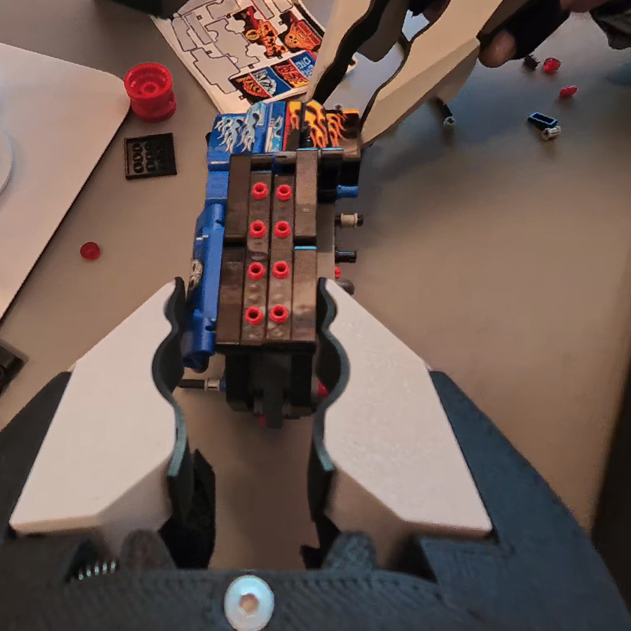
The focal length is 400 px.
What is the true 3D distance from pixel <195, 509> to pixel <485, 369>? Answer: approximately 167 millimetres
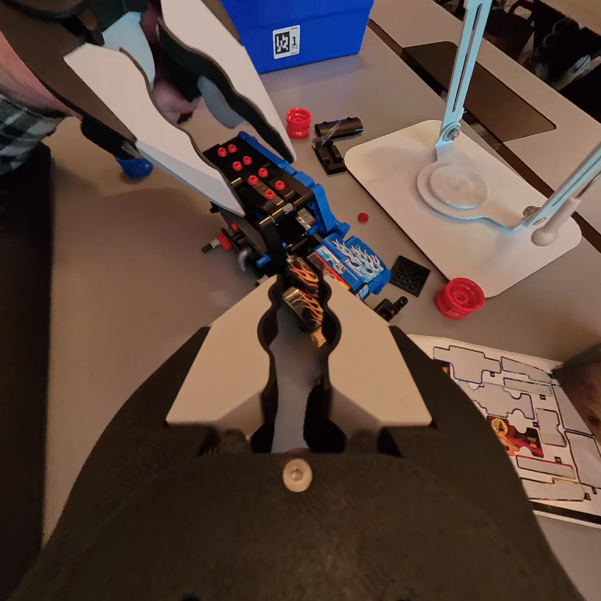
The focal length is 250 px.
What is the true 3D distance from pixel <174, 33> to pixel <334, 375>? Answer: approximately 187 millimetres
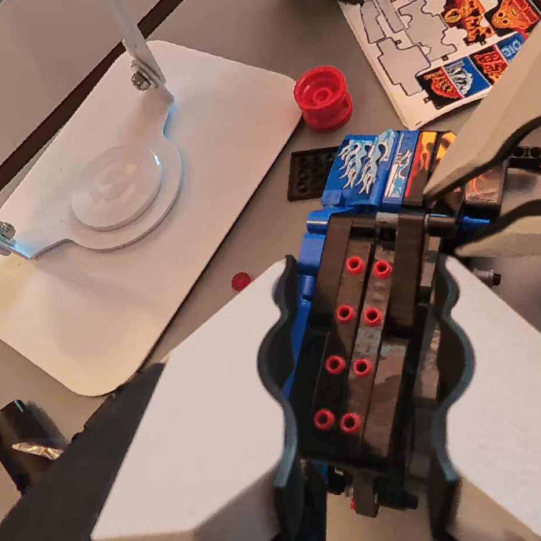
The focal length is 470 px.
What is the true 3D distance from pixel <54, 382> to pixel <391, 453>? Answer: approximately 231 millimetres
